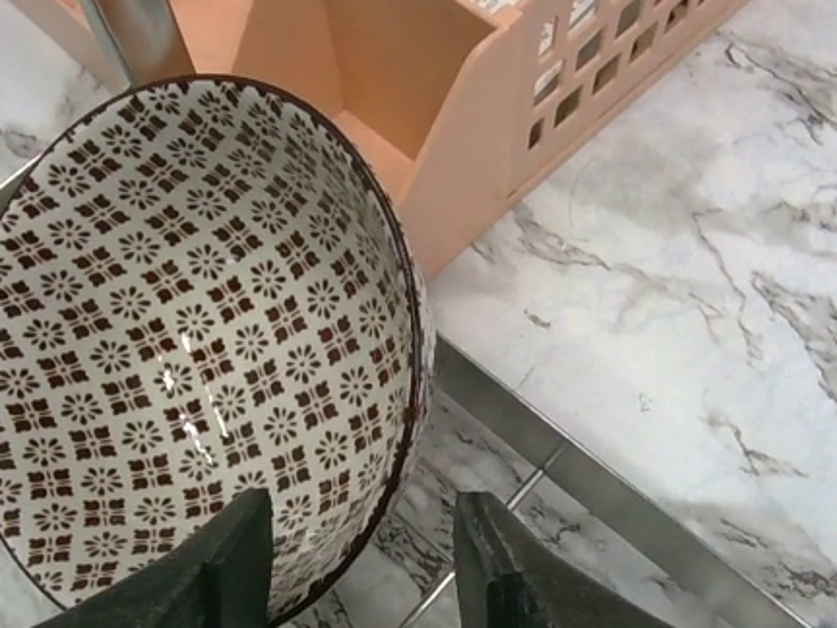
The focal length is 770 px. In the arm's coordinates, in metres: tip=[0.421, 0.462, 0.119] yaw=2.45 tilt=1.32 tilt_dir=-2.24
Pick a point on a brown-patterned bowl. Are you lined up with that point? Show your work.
Brown-patterned bowl: pixel (198, 328)
Spot straight below the gripper: (399, 601)
Offset right in the image ≈ -0.046 m
Offset up in the image ≈ 0.058 m
Image right, in the arm's axes = (cos(yaw), sin(yaw)) = (cos(2.45), sin(2.45)) = (-0.770, 0.638)
Image up, in the arm's axes = (-sin(yaw), cos(yaw)) = (-0.638, -0.770)
Move = offset right × image right + offset up × image up = -0.046 × (-0.770, 0.638) + 0.058 × (-0.638, -0.770) = (-0.002, -0.074) m
Target = tip + move = (0.421, 0.462) + (-0.002, -0.074) = (0.419, 0.388) m
Length of the move = √((-0.002)² + (-0.074)²) = 0.074 m
Lined up (within 0.02 m)? 0.074 ≥ 0.02, so no
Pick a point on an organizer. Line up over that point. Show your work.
Organizer: pixel (462, 95)
Spot straight below the gripper: (399, 601)
Offset right in the image ≈ 0.025 m
Offset up in the image ≈ 0.121 m
Image right, in the arm's axes = (cos(yaw), sin(yaw)) = (cos(2.45), sin(2.45)) = (-0.770, 0.638)
Image up, in the arm's axes = (-sin(yaw), cos(yaw)) = (-0.638, -0.770)
Move = offset right × image right + offset up × image up = 0.025 × (-0.770, 0.638) + 0.121 × (-0.638, -0.770) = (-0.096, -0.077) m
Target = tip + move = (0.421, 0.462) + (-0.096, -0.077) = (0.325, 0.385) m
Length of the move = √((-0.096)² + (-0.077)²) = 0.123 m
Lined up to begin with (within 0.02 m)? 0.123 ≥ 0.02, so no
